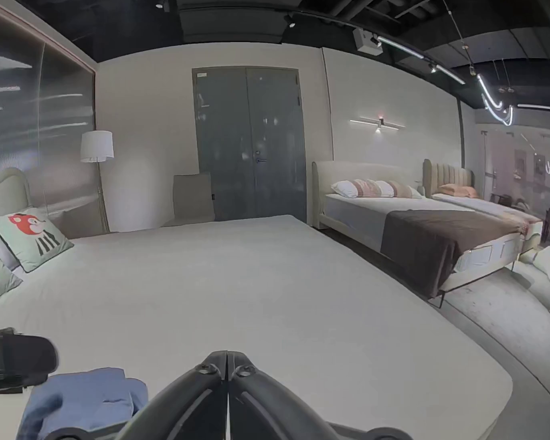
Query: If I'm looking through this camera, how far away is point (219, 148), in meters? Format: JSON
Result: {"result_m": 2.860}
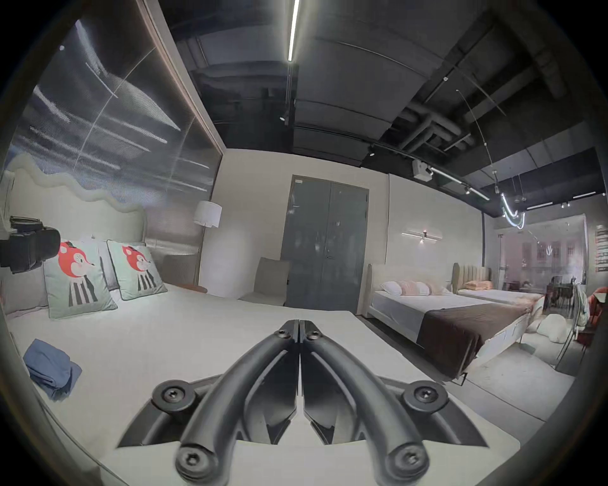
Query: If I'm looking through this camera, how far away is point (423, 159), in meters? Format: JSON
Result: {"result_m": 2.458}
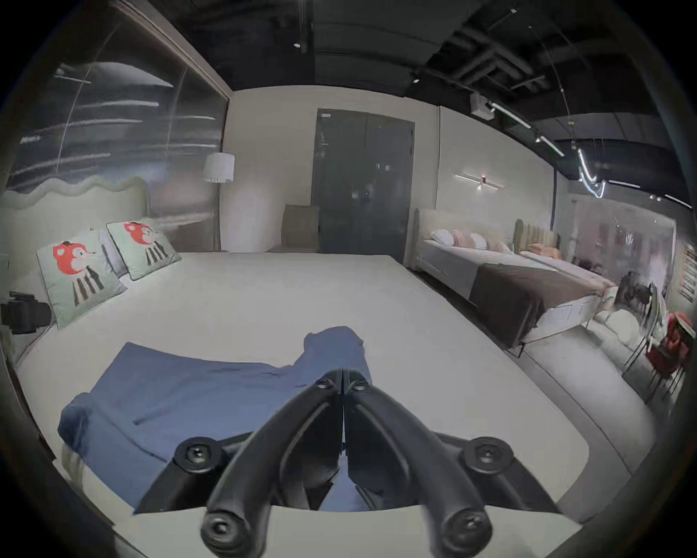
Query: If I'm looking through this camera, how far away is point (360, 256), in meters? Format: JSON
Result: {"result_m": 1.385}
